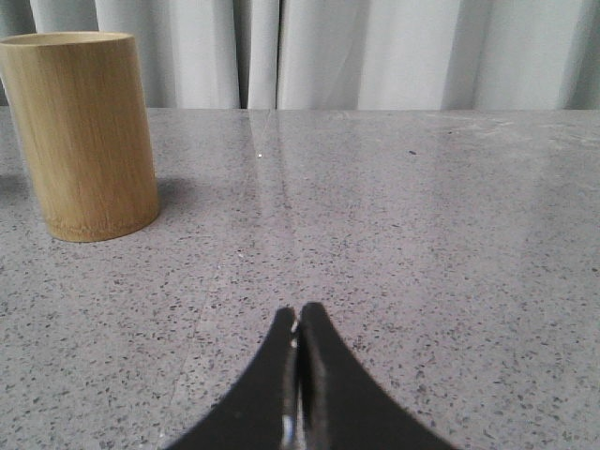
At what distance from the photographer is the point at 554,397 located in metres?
0.20

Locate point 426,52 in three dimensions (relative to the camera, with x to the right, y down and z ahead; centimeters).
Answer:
(17.7, -22.1, 63.6)

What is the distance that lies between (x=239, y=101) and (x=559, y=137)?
41.9 centimetres

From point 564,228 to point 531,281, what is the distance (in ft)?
0.29

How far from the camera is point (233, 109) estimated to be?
0.67m

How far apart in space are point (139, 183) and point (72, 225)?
5.1 cm

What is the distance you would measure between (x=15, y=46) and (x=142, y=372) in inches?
7.68

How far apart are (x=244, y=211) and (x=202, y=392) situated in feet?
0.59

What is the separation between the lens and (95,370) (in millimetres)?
212

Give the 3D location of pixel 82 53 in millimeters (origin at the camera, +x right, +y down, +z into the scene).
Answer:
(-123, -92, 269)

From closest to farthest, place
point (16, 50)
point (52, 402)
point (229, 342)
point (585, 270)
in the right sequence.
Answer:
point (52, 402)
point (229, 342)
point (16, 50)
point (585, 270)

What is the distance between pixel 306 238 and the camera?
0.32 metres

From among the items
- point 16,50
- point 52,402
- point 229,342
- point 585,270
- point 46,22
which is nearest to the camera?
point 52,402

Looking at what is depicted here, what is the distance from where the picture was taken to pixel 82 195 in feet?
0.99

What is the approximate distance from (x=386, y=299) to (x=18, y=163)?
0.39m

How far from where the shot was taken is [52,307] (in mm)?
254

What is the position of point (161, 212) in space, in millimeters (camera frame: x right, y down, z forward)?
(-105, -2, 358)

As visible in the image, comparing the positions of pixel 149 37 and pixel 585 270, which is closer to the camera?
pixel 585 270

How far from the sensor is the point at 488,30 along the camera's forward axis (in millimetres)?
630

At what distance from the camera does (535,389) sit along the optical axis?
0.20m

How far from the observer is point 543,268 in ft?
0.95

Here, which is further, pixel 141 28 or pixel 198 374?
pixel 141 28

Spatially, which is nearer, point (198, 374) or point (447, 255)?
point (198, 374)
